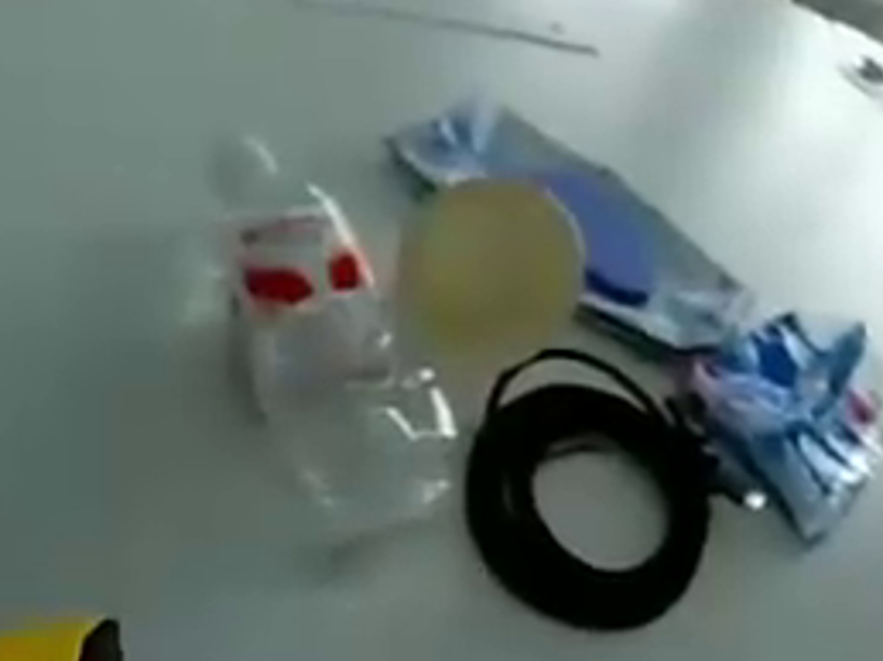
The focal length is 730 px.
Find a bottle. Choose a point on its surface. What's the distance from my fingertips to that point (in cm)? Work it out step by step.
Where the fingertips would meet: at (483, 597), depth: about 12.4 cm
Bottle: at (354, 412), depth: about 27.1 cm
Forward = object depth - fingertip depth = 27.1 - 12.4 = 14.7 cm
Right of the fingertips: about -5.2 cm
Down from the fingertips: about -1.4 cm
Distance = sqrt(forward^2 + right^2 + down^2) = sqrt(14.7^2 + (-5.2)^2 + (-1.4)^2) = 15.7 cm
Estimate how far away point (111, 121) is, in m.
0.345
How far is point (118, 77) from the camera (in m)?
0.376
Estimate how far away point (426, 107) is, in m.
0.465
